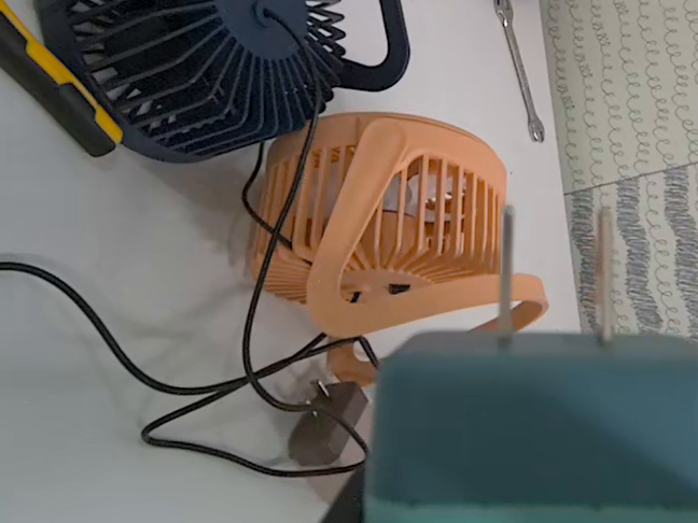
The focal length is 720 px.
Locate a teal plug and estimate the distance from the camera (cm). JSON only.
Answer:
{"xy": [549, 472], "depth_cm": 7.9}

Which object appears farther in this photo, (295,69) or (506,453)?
(295,69)

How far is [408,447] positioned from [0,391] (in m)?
0.277

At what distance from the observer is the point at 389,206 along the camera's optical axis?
37.0 centimetres

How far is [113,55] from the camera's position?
33.1 centimetres

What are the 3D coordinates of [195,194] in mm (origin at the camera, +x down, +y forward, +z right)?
(-35, 400, -72)

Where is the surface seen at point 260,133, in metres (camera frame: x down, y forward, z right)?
(-0.058, 0.361, -0.039)

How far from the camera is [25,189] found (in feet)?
1.110

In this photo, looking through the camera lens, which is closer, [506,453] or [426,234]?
[506,453]

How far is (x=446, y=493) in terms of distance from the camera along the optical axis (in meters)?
0.082

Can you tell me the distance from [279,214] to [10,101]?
0.116 meters

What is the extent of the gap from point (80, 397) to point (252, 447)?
0.095m

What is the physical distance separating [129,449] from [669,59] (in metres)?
0.626

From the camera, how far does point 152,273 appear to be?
378mm

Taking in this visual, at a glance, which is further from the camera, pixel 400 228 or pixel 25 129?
pixel 400 228

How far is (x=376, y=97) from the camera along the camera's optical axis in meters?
0.530

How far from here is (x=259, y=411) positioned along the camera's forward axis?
0.419 m

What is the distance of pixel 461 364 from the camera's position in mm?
83
